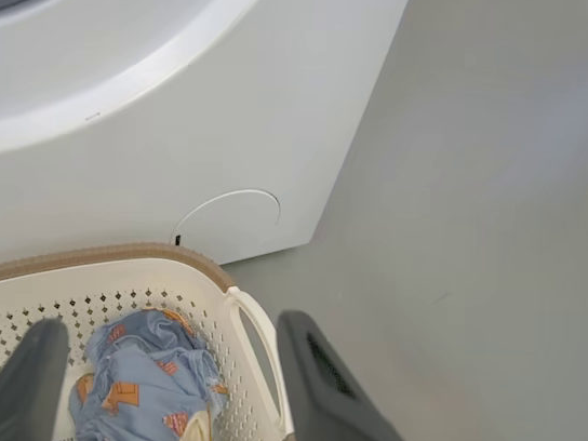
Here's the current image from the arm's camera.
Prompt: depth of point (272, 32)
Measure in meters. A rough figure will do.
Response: 0.33 meters

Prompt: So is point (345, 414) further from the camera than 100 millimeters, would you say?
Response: no

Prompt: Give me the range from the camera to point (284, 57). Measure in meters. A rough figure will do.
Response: 0.35 meters

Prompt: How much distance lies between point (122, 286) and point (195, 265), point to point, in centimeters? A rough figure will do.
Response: 6 centimeters

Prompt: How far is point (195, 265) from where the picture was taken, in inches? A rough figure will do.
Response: 15 inches

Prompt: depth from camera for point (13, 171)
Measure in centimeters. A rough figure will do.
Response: 32 centimeters

